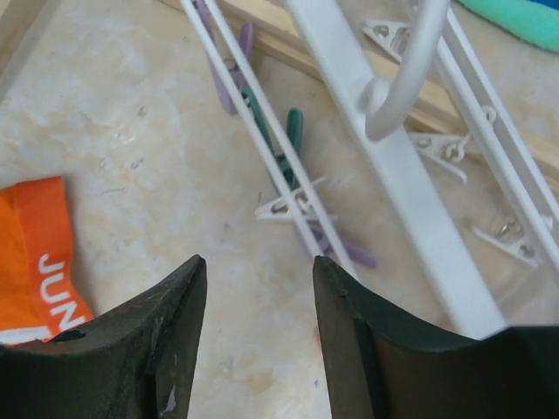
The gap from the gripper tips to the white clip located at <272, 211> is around 4 inches.
